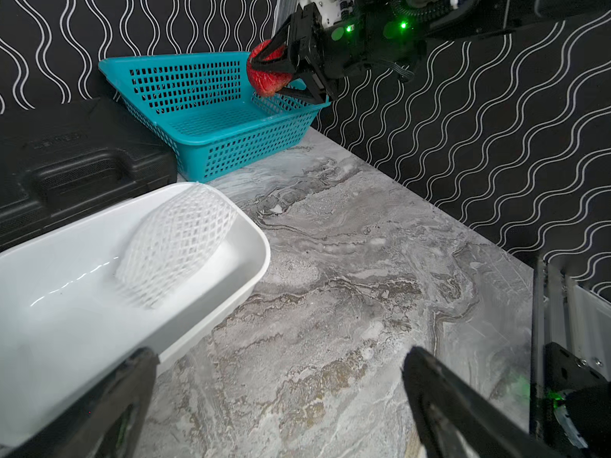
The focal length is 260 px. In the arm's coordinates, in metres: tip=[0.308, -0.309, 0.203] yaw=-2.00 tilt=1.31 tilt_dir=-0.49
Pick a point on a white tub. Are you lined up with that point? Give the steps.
White tub: at (45, 325)
Going straight down, the gripper lands at: (232, 453)
Gap right in the picture ≈ -0.189 m
Gap up in the picture ≈ 0.082 m
Picture right, in the arm's axes = (cos(yaw), sin(yaw)) = (cos(-2.00), sin(-2.00)) = (-0.416, -0.909)
Picture up, in the arm's axes = (-sin(yaw), cos(yaw)) = (0.909, -0.416)
Move = gap right × picture right + gap up × picture up = -0.189 × (-0.416, -0.909) + 0.082 × (0.909, -0.416) = (0.153, 0.138) m
Target = tip + move = (0.308, -0.309) + (0.153, 0.138) = (0.461, -0.171) m
Length of the move = √(0.153² + 0.138²) = 0.206 m
Lined up (within 0.02 m)? 0.206 ≥ 0.02, so no
